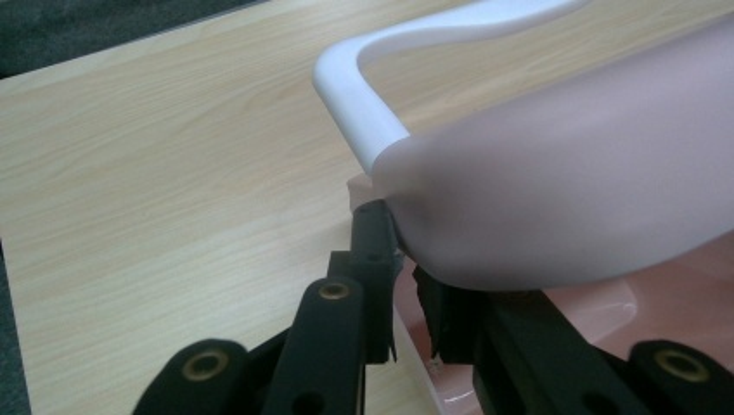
<question>I want to know how far the spot at column 497, row 389 is from the camera. (in inches)</question>
<answer>2.7</answer>
<question>If I'm looking through this camera, how far away is the spot at column 90, row 210 in inches?</question>
<answer>12.8</answer>
<question>Which lies at the greater depth: the spot at column 28, row 204 or the spot at column 374, row 322?</question>
<answer>spot at column 28, row 204</answer>
<question>Give the depth of the spot at column 132, row 111 relative to the camera. (in inches)</question>
<answer>13.8</answer>
<question>What's the distance to the spot at column 480, row 350 from the camera position in inches?</question>
<answer>3.0</answer>
